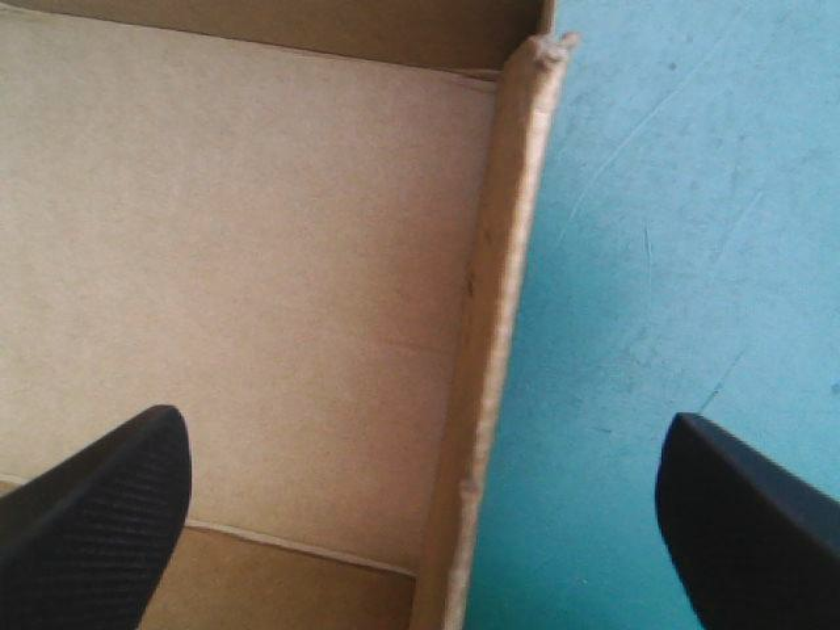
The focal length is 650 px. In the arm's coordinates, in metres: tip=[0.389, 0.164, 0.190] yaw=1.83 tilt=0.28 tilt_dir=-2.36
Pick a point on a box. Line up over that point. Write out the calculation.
Box: pixel (267, 200)
Where the gripper would land: (464, 344)
Error right in the picture ≈ -0.070 m
Error up in the picture ≈ 0.049 m
Picture right, in the arm's axes = (cos(yaw), sin(yaw)) = (cos(1.83), sin(1.83)) = (-0.256, 0.967)
Picture up, in the arm's axes = (-sin(yaw), cos(yaw)) = (-0.967, -0.256)
Move = error right * picture right + error up * picture up = -0.070 * (-0.256, 0.967) + 0.049 * (-0.967, -0.256) = (-0.029, -0.080) m
Goal = tip + move = (0.389, 0.164) + (-0.029, -0.080) = (0.360, 0.084) m
Distance to move = sqrt((-0.029)^2 + (-0.080)^2) = 0.085 m
Lined up to begin with (within 0.02 m)? 0.085 >= 0.02, so no
